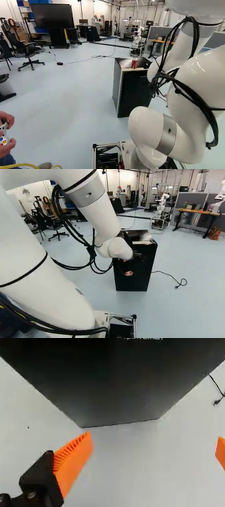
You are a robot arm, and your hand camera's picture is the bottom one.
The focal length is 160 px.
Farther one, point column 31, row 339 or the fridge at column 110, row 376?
fridge at column 110, row 376
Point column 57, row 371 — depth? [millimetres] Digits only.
357
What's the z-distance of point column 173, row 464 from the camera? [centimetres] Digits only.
91.0
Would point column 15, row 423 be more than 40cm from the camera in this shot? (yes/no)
yes
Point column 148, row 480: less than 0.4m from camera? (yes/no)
no
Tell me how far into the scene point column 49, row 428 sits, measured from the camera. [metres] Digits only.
0.949
